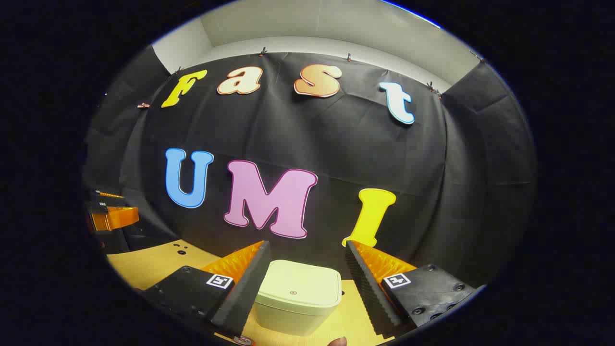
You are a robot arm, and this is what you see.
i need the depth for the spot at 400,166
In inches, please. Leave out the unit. 21.0
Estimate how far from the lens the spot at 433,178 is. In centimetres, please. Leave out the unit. 54.1
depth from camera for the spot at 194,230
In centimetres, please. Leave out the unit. 57.6
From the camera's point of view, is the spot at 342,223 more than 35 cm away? Yes.
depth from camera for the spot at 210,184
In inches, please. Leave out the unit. 21.5
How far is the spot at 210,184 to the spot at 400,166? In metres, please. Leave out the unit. 0.777
